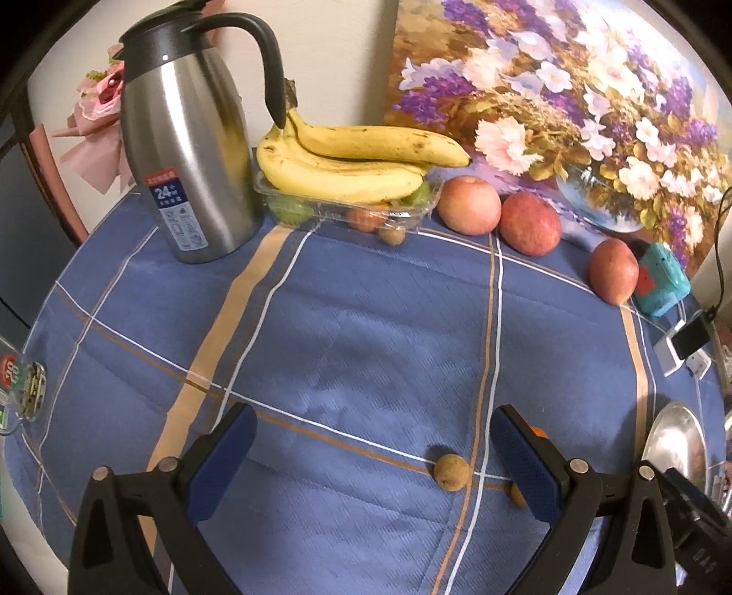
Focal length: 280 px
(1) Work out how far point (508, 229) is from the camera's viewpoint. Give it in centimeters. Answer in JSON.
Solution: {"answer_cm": 27.4}
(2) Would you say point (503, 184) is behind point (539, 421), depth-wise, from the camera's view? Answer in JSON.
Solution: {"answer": true}
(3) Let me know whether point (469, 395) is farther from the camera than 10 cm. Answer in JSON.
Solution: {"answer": true}
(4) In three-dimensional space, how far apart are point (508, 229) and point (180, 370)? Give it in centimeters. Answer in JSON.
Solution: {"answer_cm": 35.7}
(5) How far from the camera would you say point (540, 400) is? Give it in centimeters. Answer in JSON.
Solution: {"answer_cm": 19.9}
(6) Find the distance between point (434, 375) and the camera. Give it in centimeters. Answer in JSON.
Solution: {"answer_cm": 20.8}
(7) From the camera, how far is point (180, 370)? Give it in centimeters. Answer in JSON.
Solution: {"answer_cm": 19.7}
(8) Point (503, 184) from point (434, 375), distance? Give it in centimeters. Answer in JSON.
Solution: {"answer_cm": 25.8}
